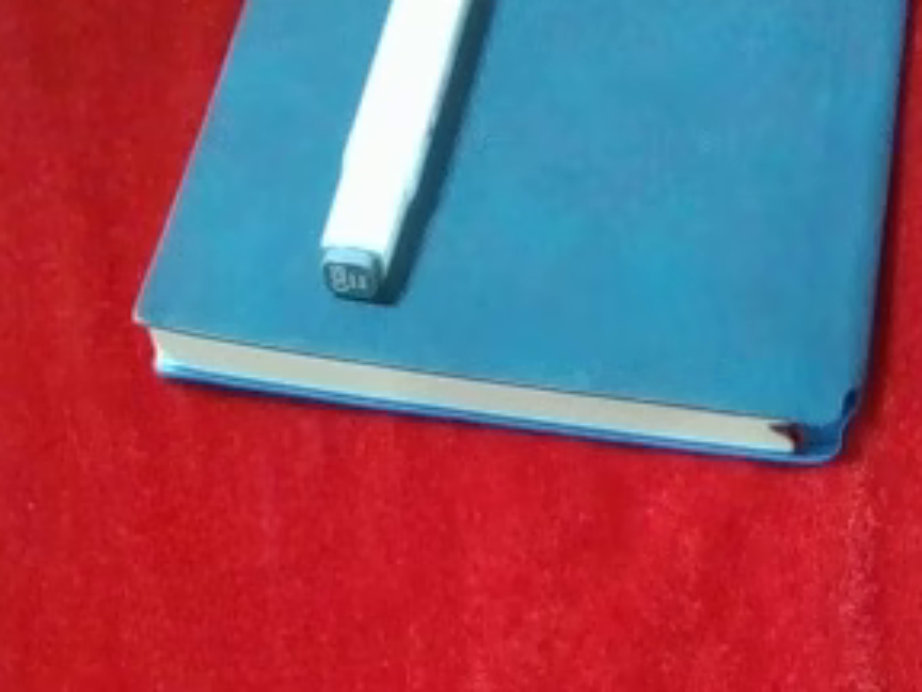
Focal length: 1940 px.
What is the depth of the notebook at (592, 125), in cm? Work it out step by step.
Real span: about 15.8 cm
Endpoints: (214, 85), (889, 158)
Apparent span = sqrt((889 - 214)^2 + (158 - 85)^2) = 679 px
Distance = focal length * real span / apparent span = 1940 * 15.8 / 679 = 45.1 cm
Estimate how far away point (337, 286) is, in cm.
42.3
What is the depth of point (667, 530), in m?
0.41
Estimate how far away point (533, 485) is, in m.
0.42
